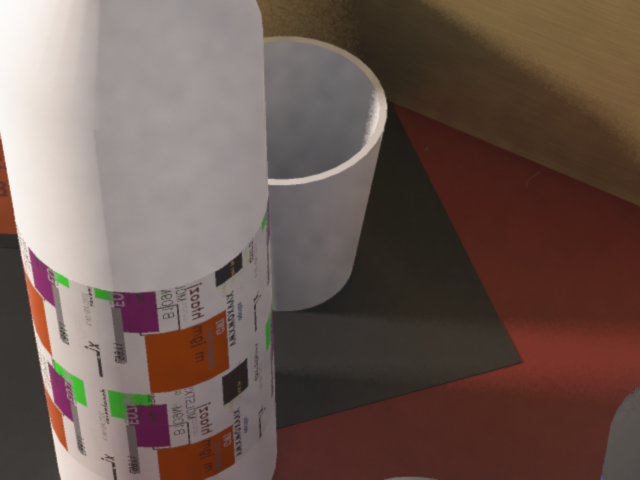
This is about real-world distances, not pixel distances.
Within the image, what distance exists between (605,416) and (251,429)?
0.519 ft

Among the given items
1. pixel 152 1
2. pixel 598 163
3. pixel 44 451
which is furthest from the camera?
pixel 598 163

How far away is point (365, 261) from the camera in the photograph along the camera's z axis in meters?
0.898

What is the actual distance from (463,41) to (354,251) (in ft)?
0.328

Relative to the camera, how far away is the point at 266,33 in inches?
38.18

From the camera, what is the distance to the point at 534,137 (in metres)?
0.914

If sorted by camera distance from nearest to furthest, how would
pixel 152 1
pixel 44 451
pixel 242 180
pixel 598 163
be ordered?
pixel 152 1, pixel 242 180, pixel 44 451, pixel 598 163

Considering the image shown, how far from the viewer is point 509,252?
902mm

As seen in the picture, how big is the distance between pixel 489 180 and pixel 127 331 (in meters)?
0.275

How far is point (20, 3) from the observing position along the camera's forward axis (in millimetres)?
631

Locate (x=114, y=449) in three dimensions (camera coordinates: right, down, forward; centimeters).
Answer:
(-7.6, 7.7, 75.7)

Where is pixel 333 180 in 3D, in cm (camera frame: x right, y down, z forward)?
(0.5, -2.3, 80.8)

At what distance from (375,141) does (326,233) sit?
1.83 inches

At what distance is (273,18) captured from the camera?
37.41 inches

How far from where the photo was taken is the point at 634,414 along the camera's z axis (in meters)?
0.662

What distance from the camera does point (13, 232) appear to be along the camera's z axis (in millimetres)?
895

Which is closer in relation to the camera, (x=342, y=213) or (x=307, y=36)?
(x=342, y=213)

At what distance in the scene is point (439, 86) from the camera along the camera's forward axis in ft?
3.018

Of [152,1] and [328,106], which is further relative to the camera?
[328,106]

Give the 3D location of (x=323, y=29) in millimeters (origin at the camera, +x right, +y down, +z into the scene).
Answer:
(2, -95, 932)

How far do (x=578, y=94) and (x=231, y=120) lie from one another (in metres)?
0.249

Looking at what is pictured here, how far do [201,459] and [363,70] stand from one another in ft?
0.593
